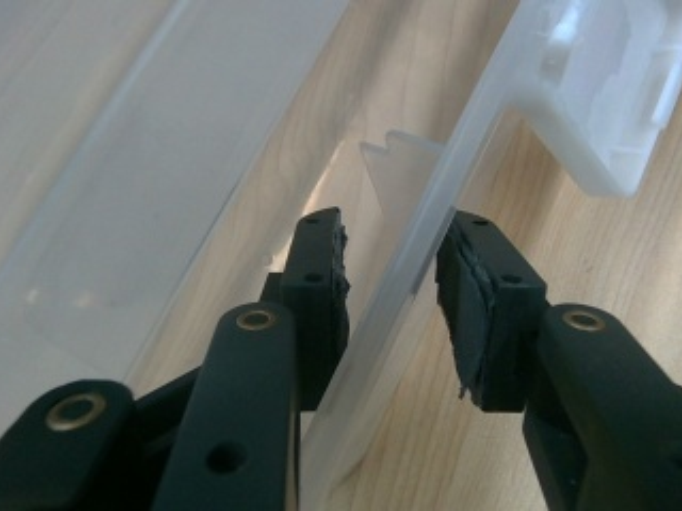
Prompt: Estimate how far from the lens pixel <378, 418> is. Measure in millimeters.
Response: 163 millimeters

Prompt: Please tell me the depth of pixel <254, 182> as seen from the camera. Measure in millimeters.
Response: 205 millimeters

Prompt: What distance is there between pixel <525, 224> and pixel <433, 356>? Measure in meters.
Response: 0.062 meters

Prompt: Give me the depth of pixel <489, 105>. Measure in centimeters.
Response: 9.3 centimeters

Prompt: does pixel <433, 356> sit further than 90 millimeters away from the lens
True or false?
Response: True

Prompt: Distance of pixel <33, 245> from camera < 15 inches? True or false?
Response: True

